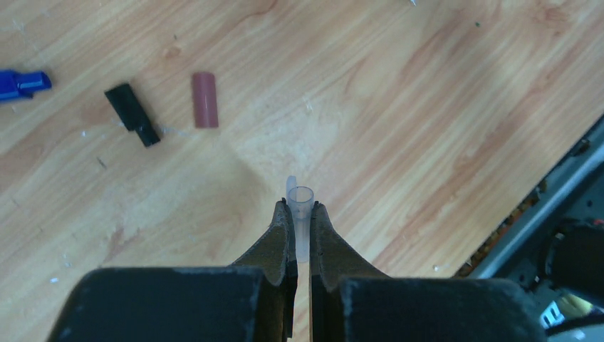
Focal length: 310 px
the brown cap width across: 12 mm
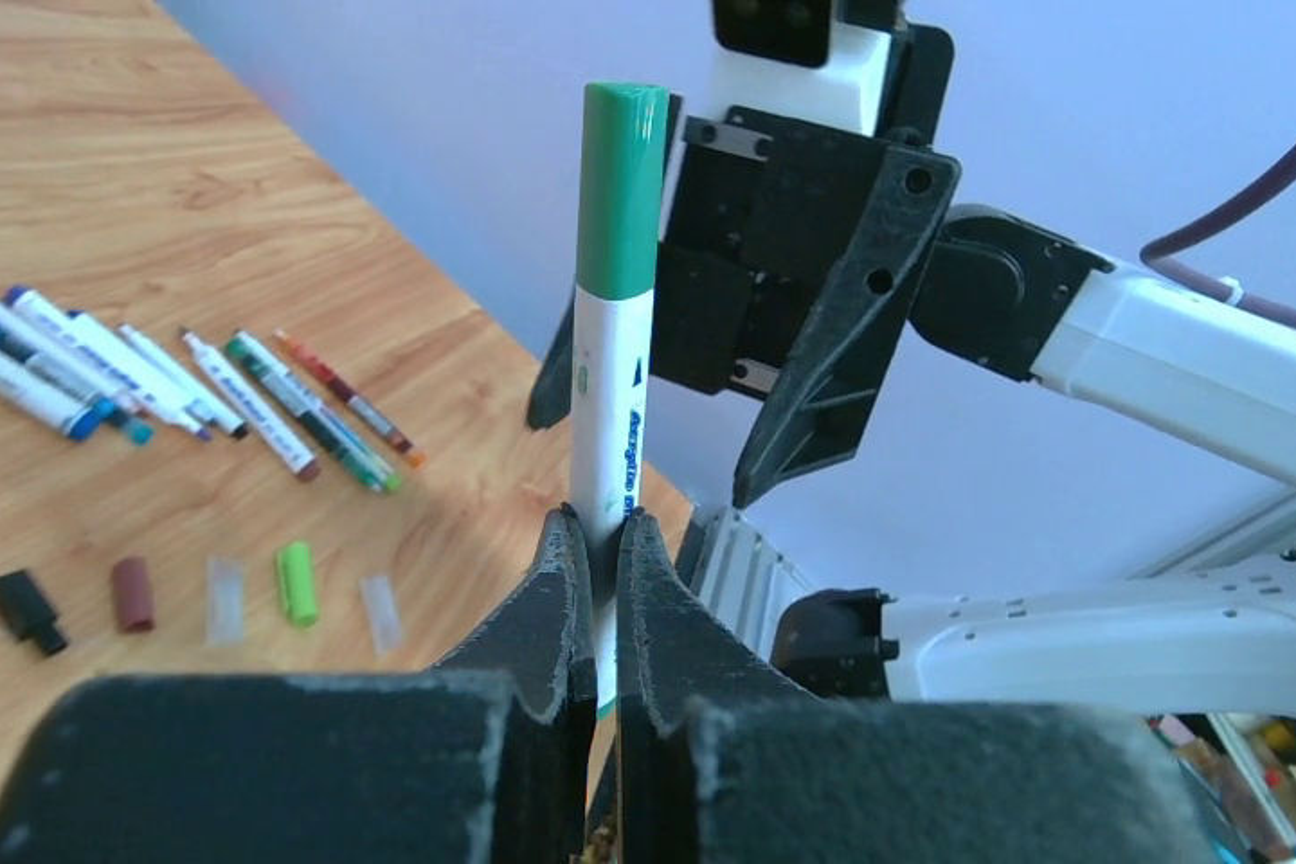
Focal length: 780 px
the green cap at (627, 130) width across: 12 mm
